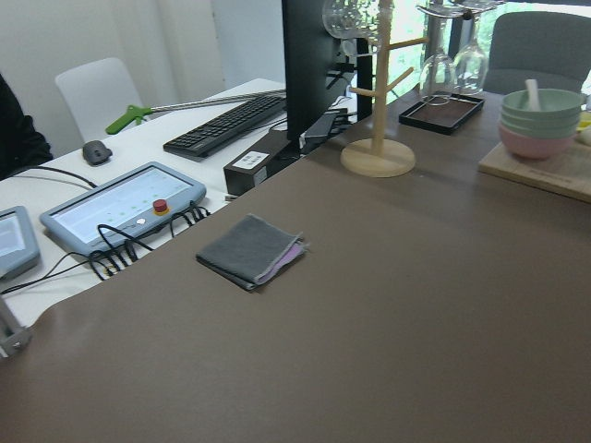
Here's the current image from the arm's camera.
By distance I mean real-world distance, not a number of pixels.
The vector from the point at 71,232 to the point at 3,211 has a length of 8.1 in.
Looking through the camera, the point at 71,232 is about 35.5 in away.
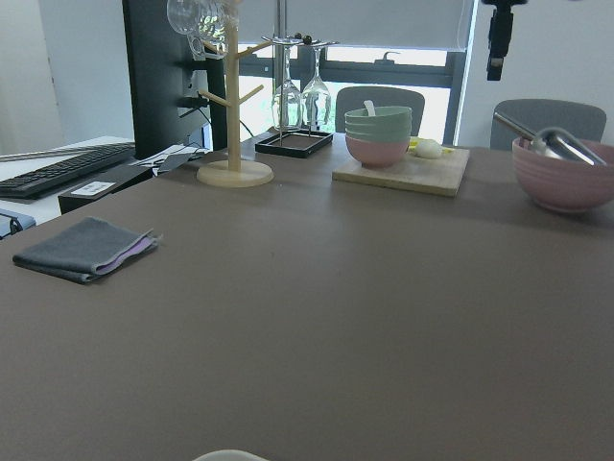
The vector from the point at 555,292 to the point at 413,315 has a length of 7.3 in.
Looking through the camera, the point at 413,315 is about 18.2 in away.
